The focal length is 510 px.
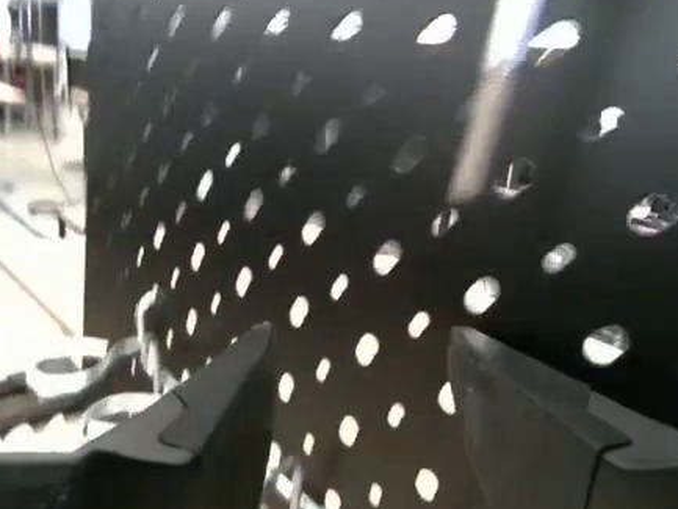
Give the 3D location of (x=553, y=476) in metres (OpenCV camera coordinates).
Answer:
(0.028, 0.030, 0.068)

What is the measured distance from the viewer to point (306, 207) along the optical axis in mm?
142

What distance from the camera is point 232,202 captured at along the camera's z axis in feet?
0.532

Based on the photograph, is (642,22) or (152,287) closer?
(642,22)

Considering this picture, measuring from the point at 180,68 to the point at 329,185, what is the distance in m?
0.078

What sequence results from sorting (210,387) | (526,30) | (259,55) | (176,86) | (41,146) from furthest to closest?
(41,146), (176,86), (259,55), (526,30), (210,387)

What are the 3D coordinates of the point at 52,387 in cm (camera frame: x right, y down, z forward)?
(-27.5, 12.7, 46.5)

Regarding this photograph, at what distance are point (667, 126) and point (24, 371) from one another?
560 mm

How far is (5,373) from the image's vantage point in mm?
481

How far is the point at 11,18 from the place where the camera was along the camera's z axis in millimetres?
3856

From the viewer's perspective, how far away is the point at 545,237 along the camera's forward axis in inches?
4.02

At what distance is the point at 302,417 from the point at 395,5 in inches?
4.45

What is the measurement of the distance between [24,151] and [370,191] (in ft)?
15.625

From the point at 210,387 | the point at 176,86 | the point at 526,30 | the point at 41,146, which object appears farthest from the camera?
the point at 41,146

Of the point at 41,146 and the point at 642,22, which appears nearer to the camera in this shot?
the point at 642,22

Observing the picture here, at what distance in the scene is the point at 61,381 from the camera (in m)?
0.477

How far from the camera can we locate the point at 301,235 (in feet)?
0.475

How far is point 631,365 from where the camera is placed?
0.094 metres

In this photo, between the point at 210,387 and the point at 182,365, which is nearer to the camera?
the point at 210,387

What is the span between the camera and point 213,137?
165mm

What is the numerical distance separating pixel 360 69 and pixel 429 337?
0.068 meters

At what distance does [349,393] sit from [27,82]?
4875 millimetres

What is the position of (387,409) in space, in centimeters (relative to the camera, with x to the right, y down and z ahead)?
(1.2, 4.0, 13.0)
